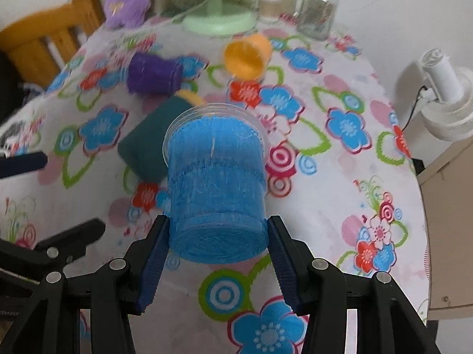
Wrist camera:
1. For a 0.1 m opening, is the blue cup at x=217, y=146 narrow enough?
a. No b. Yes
b
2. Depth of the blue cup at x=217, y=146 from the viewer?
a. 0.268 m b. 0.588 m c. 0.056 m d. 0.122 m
d
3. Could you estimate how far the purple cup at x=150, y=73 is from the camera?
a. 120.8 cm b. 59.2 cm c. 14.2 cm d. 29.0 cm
d
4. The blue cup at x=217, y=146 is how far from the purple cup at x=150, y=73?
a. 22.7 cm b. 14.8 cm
a
